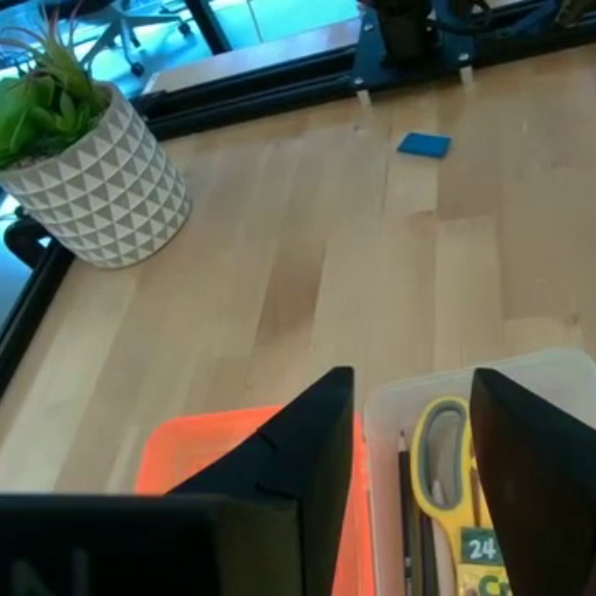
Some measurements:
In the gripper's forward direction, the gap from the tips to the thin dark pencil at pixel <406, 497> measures 15 cm.
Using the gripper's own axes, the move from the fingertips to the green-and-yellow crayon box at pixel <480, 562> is 4 cm to the right, 14 cm down and 9 cm forward.
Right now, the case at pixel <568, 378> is 22 cm from the gripper tips.
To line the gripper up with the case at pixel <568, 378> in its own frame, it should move 10 cm to the right and 9 cm down.
